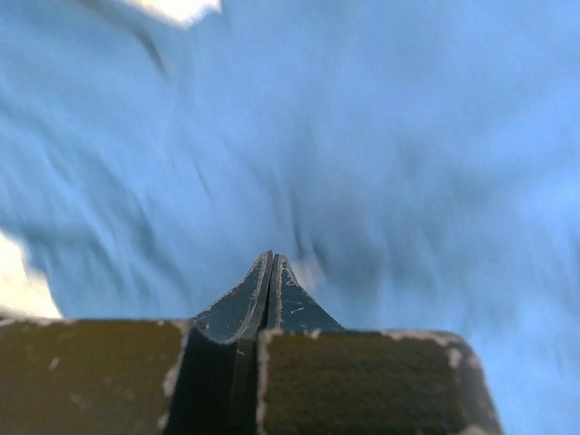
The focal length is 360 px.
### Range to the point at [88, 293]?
23.7 centimeters

